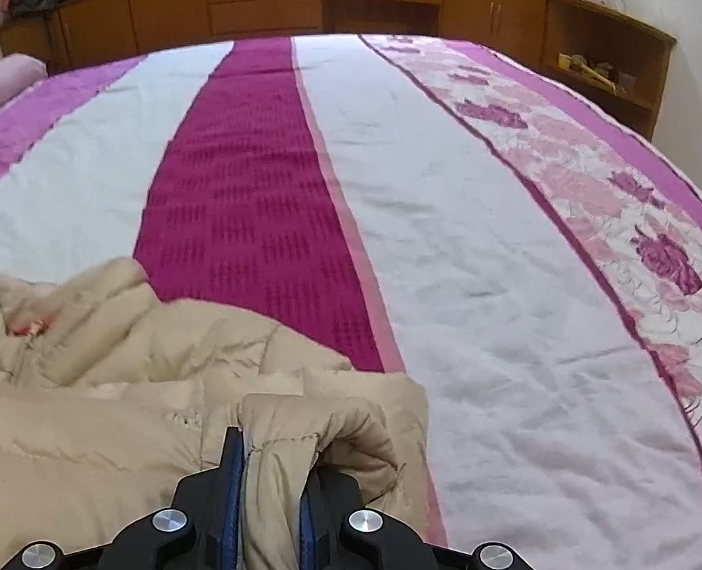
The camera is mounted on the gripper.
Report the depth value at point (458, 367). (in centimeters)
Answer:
25.0 cm
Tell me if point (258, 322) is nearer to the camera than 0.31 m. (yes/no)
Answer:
yes
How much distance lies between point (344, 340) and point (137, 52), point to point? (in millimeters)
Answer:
2137 mm
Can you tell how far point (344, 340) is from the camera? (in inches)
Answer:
10.5 in
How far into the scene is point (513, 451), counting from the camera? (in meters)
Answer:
0.208 m
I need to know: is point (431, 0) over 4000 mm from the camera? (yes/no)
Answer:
no
